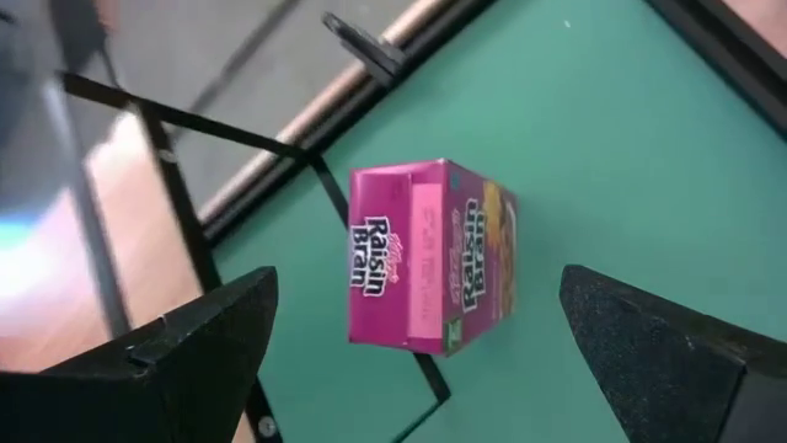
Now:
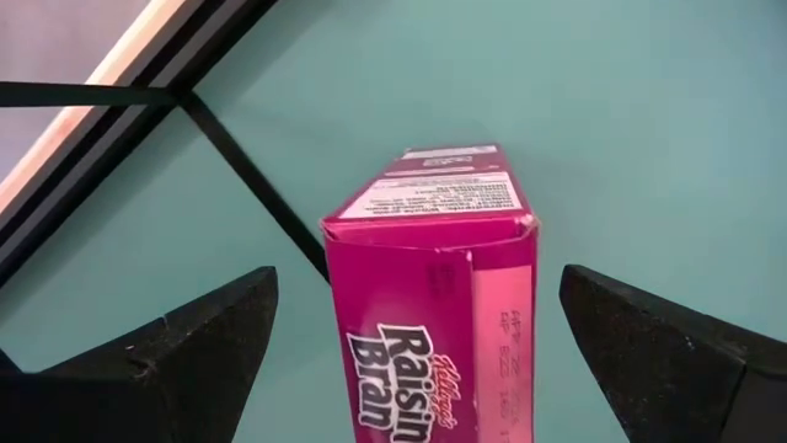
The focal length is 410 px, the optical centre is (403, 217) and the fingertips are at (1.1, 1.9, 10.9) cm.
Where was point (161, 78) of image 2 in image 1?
[305, 145]
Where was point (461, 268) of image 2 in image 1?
[406, 182]
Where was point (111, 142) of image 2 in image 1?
[271, 178]
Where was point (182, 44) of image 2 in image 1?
[322, 123]
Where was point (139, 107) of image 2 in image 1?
[290, 159]
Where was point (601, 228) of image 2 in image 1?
[599, 256]
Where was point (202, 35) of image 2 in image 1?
[334, 118]
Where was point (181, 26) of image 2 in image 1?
[323, 113]
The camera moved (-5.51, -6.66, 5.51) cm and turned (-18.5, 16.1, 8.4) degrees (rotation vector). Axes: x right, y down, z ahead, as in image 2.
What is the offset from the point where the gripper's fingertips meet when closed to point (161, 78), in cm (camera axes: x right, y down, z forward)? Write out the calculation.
Match in image 1: (305, 145)
Lens distortion: small
With the camera's turn undone = (305, 145) rotated by (18.5, -16.1, -8.4) degrees = (124, 4)
Shift in y = 4 - 78 = -74 px
Pixels from centre = 4 - 217 = -213 px
Depth = (focal length * move down - pixels from centre * move ahead) / shift = (410 * (-6.66) - (-213) * 5.51) / (-74) = (-2730.6 - (-1173.63)) / (-74) = -1556.97 / (-74) = 21.0 cm
Right of the camera: about -12.5 cm
Down from the camera: about -7.2 cm
Offset = (right, down, depth) - fingertips = (-12.5, -7.2, 21.0) - (1.1, 1.9, 10.9) = (-13.6, -9.1, 10.1) cm
Is that point where the fingertips would close? no
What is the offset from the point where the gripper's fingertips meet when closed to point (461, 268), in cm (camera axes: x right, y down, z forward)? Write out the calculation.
Match in image 1: (406, 182)
Lens distortion: small
With the camera's turn undone = (406, 182) rotated by (18.5, -16.1, -8.4) degrees = (266, 44)
Shift in y = 44 - 268 = -224 px
Pixels from centre = 44 - 217 = -173 px
Depth = (focal length * move down - pixels from centre * move ahead) / shift = (410 * (-6.66) - (-173) * 5.51) / (-224) = (-2730.6 - (-953.23)) / (-224) = -1777.37 / (-224) = 7.9 cm
Right of the camera = (x - centre x) * depth / focal length = (461 - 403) * 7.9 / 410 = 1.1 cm
Down from the camera = (y - centre y) * depth / focal length = (268 - 217) * 7.9 / 410 = 1.0 cm
Offset = (right, down, depth) - fingertips = (1.1, 1.0, 7.9) - (1.1, 1.9, 10.9) = (0.0, -0.9, -3.0) cm
Is that point where the fingertips would close? no
